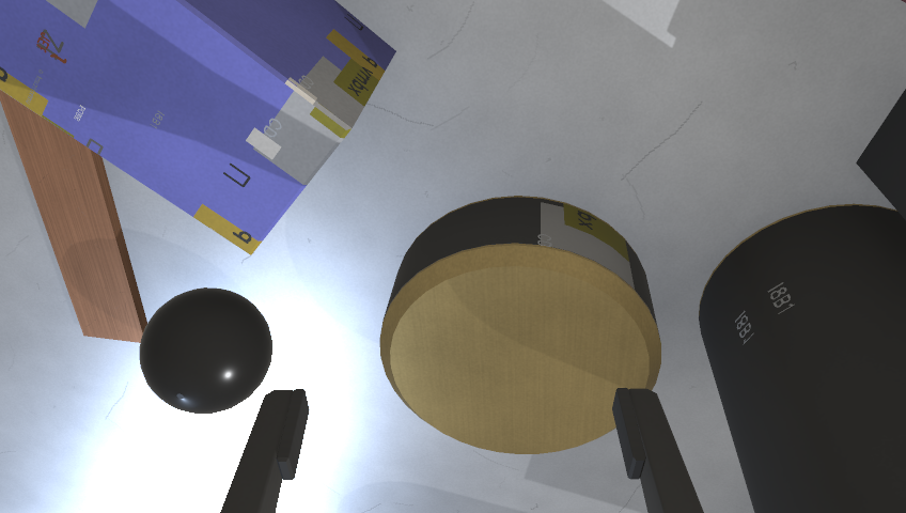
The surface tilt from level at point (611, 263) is 90 degrees.
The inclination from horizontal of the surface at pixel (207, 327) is 66 degrees.
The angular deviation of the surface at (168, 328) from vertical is 27 degrees.
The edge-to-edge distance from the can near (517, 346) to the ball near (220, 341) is 43mm.
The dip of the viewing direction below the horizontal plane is 55 degrees.
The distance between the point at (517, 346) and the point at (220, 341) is 94mm.
